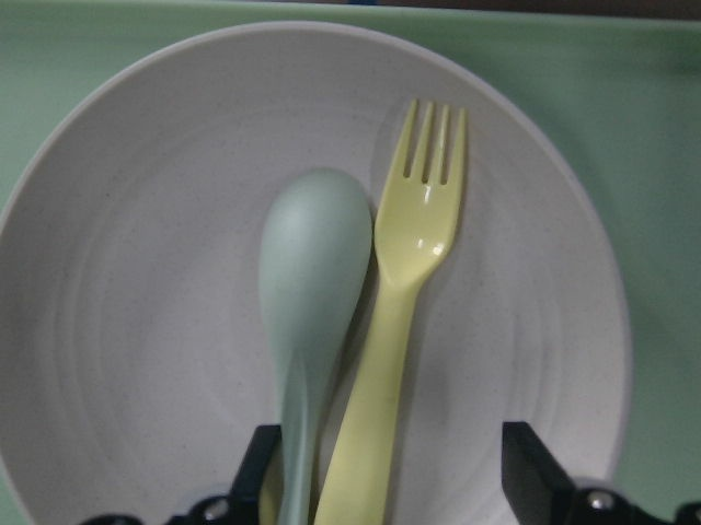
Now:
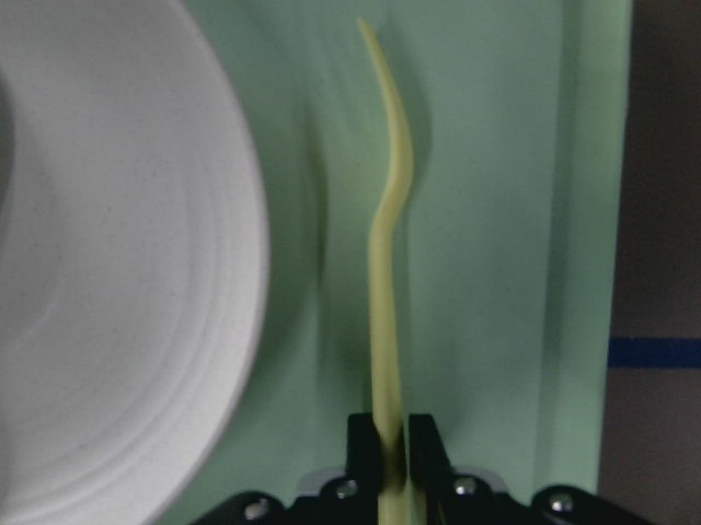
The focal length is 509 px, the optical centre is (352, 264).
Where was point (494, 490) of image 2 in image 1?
on the gripper
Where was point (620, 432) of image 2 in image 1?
out of view
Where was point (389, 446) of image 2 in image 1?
moved
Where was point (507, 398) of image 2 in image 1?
out of view
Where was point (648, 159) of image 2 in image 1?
out of view
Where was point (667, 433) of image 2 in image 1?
out of view
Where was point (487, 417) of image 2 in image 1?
out of view
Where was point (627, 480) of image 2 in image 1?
out of view
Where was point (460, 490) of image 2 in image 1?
on the gripper
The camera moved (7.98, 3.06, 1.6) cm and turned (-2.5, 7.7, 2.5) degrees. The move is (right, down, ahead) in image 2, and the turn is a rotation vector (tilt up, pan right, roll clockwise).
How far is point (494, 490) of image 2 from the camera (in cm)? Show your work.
Same point in image 1: it moves with the camera, so can't triangulate
Estimated depth ≈ 11.5 cm
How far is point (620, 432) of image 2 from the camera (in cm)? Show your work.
Same point in image 1: out of view, so can't triangulate
Estimated depth ≈ 17.3 cm
